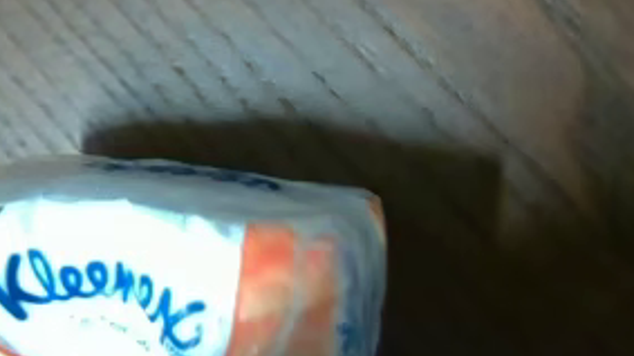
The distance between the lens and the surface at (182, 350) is 73 millimeters.
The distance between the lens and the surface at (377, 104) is 94 millimeters.
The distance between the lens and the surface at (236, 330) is 71 millimeters.
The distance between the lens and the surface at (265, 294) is 70 millimeters.
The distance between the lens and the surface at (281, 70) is 97 millimeters.
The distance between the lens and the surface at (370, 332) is 84 millimeters.
